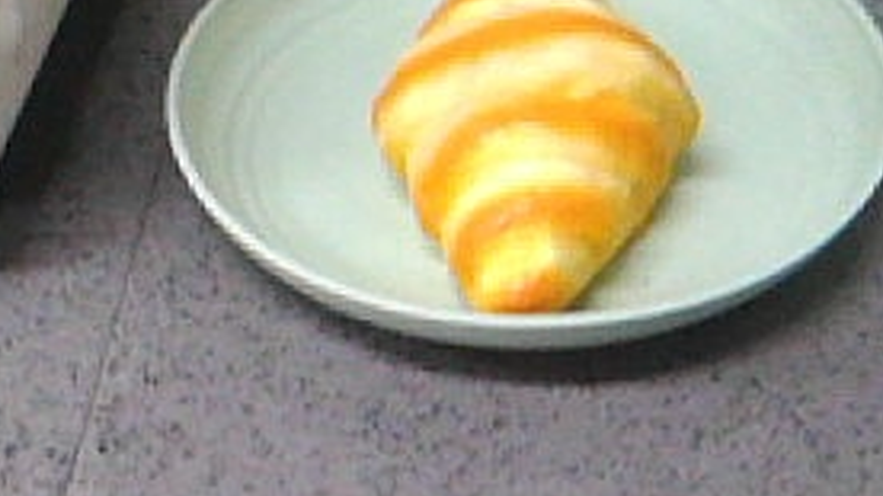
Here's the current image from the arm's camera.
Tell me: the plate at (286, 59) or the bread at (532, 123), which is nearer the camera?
The bread is in front.
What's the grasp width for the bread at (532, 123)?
Maybe 7.9 cm.
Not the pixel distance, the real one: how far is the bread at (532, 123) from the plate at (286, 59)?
~10.5 cm
